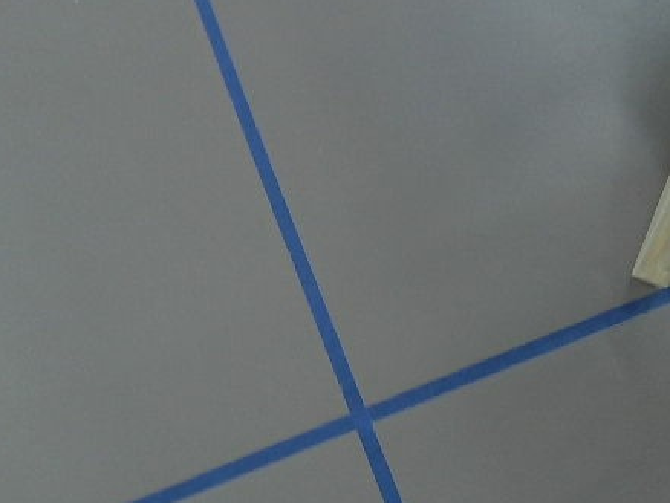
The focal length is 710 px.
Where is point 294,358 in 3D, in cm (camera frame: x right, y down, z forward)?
(-2.5, 6.7, 43.9)

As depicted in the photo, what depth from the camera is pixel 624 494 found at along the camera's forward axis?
41.0 centimetres

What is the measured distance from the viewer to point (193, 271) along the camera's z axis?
457mm

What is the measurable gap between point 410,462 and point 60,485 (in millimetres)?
212

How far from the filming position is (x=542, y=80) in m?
0.486

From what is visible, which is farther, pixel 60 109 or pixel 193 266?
pixel 60 109

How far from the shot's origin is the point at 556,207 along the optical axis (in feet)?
1.513

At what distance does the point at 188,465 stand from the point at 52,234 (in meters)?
0.177

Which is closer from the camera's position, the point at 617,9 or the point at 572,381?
the point at 572,381

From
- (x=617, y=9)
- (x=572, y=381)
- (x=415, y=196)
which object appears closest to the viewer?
(x=572, y=381)

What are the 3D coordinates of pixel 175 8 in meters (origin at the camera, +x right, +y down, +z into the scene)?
(-0.113, -0.172, 0.511)

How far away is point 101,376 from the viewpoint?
44.0cm

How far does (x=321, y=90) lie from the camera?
49.0 centimetres

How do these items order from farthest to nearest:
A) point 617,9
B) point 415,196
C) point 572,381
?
1. point 617,9
2. point 415,196
3. point 572,381

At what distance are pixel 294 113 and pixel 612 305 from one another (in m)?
0.241

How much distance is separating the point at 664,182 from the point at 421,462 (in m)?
0.239

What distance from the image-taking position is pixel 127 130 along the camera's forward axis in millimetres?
486

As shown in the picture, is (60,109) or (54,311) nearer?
(54,311)

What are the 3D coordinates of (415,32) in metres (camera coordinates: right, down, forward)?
(0.055, -0.151, 0.500)

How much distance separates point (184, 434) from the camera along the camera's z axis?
42.8cm

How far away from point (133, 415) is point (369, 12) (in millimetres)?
314

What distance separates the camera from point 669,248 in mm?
425

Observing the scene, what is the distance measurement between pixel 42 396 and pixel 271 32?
0.287m
